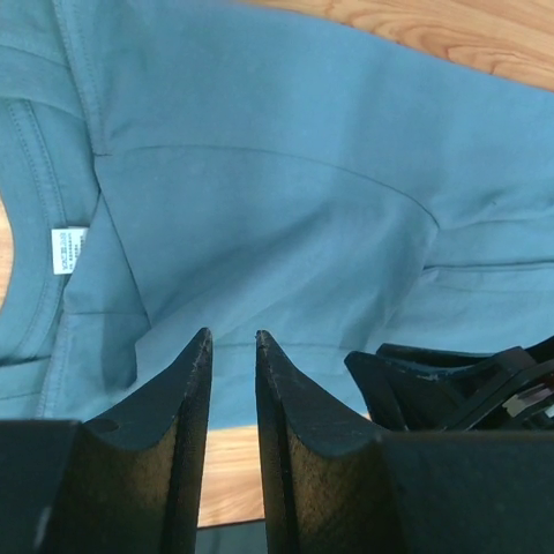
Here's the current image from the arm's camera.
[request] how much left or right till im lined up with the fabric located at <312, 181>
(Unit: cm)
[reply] right by 4.7 cm
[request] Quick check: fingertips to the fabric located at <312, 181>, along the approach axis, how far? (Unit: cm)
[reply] roughly 14.7 cm
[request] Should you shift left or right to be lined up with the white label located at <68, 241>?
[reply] left
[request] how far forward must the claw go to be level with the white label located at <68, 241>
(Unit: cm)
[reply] roughly 9.3 cm
